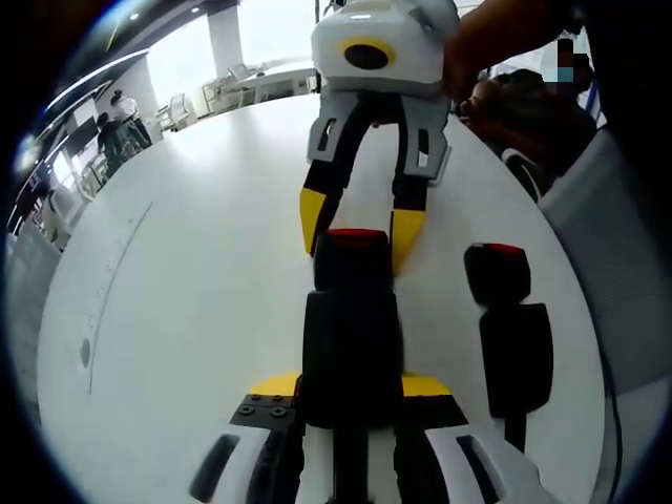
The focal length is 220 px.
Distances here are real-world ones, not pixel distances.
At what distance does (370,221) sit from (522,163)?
784 millimetres

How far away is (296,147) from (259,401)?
11.93 inches

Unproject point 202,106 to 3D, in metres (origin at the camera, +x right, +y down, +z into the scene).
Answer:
(-2.783, -3.087, 2.713)

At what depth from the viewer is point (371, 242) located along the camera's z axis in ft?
0.470

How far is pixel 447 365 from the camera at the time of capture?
0.411 feet

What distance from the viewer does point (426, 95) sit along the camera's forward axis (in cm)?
10.6

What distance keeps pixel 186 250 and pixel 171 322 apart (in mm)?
77

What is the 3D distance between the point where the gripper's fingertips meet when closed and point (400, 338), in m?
0.040

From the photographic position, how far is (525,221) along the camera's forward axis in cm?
20.0

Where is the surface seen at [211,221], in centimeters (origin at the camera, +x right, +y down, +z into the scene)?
(-14.4, -5.0, 20.1)

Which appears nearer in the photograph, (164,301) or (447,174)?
(164,301)

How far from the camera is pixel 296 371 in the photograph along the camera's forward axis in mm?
126

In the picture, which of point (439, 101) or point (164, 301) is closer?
point (439, 101)

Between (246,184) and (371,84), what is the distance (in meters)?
0.184

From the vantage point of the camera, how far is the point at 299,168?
242 mm

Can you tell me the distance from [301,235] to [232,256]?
0.064 metres

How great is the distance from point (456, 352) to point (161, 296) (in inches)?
9.87

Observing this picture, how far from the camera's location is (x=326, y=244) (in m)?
0.144

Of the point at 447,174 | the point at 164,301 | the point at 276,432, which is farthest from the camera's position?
the point at 447,174

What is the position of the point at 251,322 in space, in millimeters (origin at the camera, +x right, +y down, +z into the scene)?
(-68, 39, 144)

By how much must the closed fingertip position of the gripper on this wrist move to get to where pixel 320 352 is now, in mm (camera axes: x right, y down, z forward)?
(-16, -18, -14)

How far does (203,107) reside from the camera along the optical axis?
274.4cm

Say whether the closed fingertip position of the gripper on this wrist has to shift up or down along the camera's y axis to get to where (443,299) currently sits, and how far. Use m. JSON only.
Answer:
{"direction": "up", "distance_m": 0.035}

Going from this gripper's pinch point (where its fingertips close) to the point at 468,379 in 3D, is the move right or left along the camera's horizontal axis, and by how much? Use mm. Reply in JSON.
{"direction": "right", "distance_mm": 77}

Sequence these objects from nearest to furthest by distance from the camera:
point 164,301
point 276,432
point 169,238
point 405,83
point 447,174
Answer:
point 276,432 → point 405,83 → point 164,301 → point 169,238 → point 447,174

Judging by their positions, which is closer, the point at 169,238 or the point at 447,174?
the point at 169,238

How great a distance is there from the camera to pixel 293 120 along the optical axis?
34.8 centimetres
